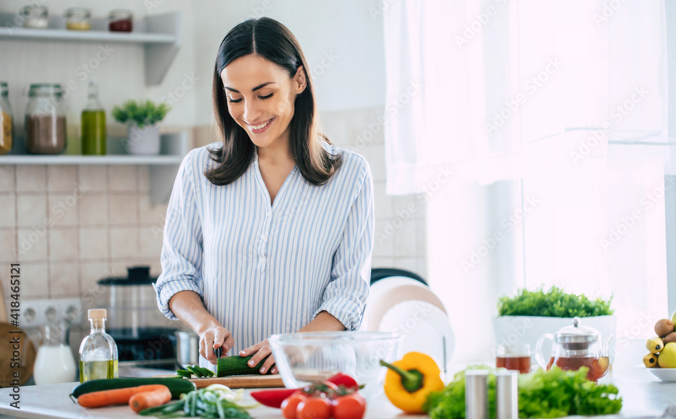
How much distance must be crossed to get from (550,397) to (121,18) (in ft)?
7.54

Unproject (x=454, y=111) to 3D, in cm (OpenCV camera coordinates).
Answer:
(35, -30, 240)

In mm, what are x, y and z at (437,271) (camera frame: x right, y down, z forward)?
(320, 201, 2557)

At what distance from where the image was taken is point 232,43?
152 centimetres

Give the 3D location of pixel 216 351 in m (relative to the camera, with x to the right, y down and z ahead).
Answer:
(-0.22, 0.26, 1.45)

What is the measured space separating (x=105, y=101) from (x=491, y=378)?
2.29 meters

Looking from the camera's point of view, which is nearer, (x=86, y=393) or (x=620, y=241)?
(x=86, y=393)

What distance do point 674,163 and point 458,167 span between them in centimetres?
69

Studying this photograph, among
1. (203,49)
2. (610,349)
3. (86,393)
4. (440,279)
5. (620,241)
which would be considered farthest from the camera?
(203,49)

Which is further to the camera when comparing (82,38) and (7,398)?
(82,38)

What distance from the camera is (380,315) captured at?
2.14 metres

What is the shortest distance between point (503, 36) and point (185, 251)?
1161mm

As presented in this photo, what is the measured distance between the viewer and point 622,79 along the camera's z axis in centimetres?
194

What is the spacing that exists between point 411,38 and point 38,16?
129 centimetres

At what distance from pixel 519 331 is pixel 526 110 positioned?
2.15 ft

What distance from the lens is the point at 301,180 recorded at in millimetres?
1643

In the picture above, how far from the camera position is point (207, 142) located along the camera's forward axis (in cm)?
309

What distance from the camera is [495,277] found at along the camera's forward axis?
254 centimetres

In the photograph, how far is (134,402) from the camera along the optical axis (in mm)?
1105

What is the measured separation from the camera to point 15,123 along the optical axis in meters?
2.78

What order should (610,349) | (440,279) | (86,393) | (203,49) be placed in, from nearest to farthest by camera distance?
1. (86,393)
2. (610,349)
3. (440,279)
4. (203,49)

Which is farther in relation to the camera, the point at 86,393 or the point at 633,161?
the point at 633,161

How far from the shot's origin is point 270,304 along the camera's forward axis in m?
1.60
